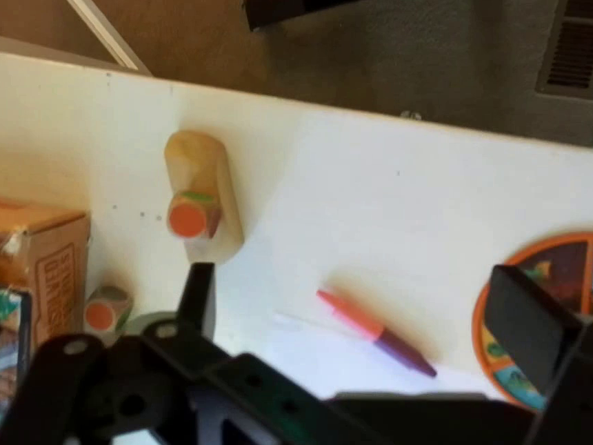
1. How far away does the point at <374, 143> sit from the point where this was shot? Tell me briefly.
The depth of the point at <374, 143> is 244mm.
2. How far away does the point at <106, 111> sit from the point where this was shot? Tell me briefly.
The depth of the point at <106, 111> is 254mm.
3. How far away does the point at <460, 147> sit from the point where this was shot? Tell me briefly.
The depth of the point at <460, 147> is 239mm.
4. How far away does the point at <392, 177> sit from the point where this was shot? Tell me briefly.
The depth of the point at <392, 177> is 246mm.
